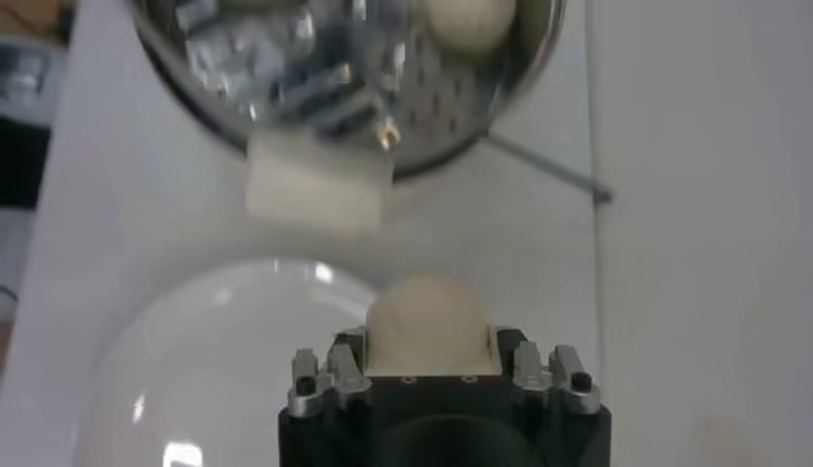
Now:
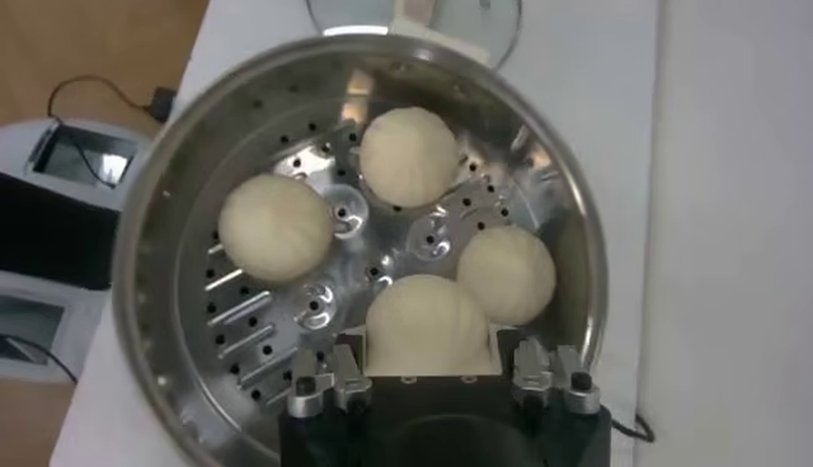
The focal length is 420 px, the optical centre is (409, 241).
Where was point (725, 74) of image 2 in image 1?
out of view
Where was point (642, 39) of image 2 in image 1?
out of view
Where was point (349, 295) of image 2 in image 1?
[325, 23]
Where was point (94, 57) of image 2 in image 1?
out of view
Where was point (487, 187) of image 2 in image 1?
out of view
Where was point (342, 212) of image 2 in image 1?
out of view
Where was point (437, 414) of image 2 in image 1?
on the gripper
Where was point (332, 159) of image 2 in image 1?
out of view
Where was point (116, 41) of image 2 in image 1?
out of view
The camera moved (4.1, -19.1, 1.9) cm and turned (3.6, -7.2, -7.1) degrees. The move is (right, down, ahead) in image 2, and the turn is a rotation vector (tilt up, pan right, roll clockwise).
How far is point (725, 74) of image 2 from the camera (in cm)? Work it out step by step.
Same point in image 1: out of view, so can't triangulate
Depth by eye ~ 50.6 cm
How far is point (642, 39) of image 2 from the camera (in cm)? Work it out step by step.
Same point in image 1: out of view, so can't triangulate
Depth by eye ~ 59.4 cm
